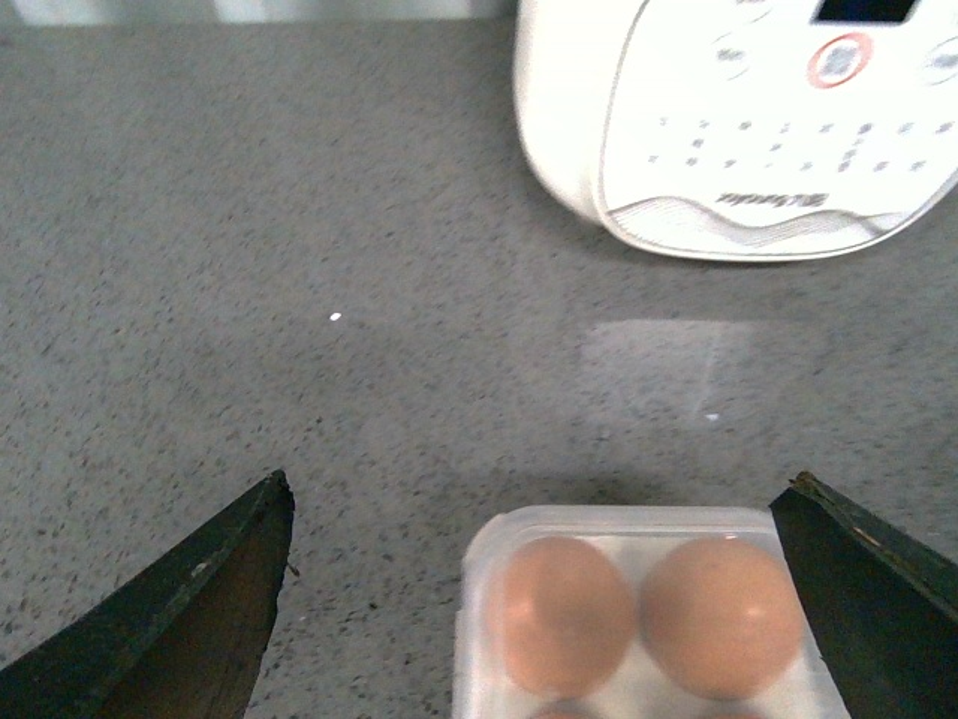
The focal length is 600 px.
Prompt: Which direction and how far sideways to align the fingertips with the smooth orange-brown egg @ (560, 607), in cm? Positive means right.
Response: 1.1

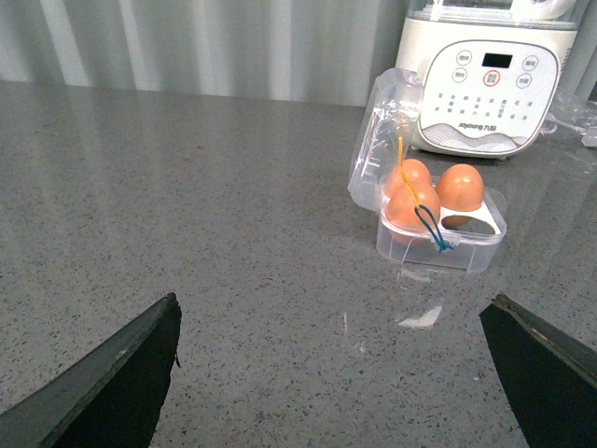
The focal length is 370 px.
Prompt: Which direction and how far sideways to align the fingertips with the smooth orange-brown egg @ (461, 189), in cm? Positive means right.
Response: 13.4

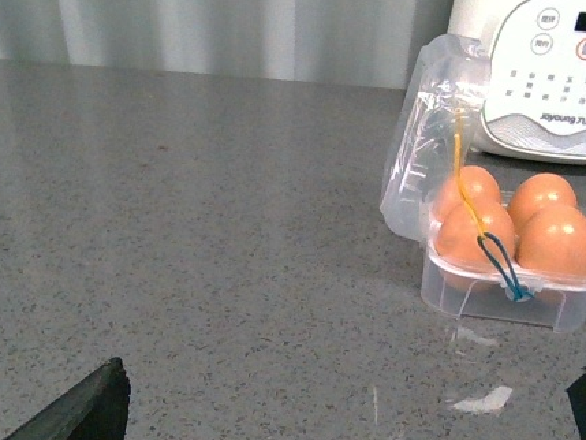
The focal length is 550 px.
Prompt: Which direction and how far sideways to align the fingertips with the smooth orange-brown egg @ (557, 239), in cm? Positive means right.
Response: 12.7

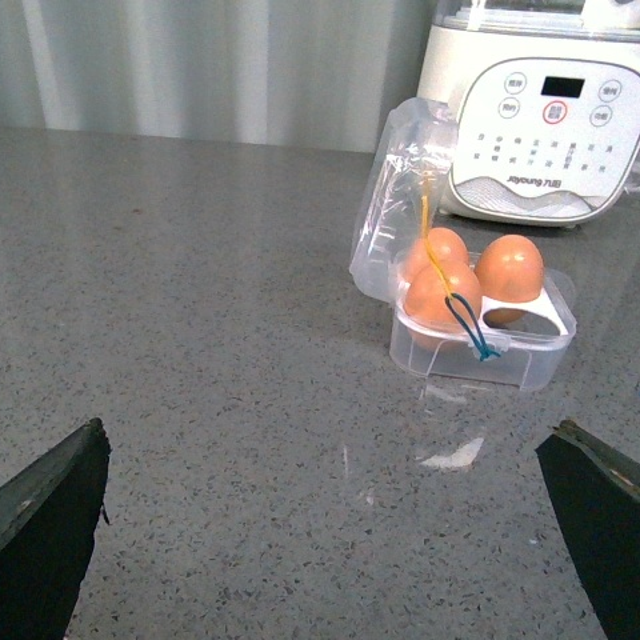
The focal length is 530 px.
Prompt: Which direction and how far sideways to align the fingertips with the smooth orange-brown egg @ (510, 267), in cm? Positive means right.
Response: 13.4

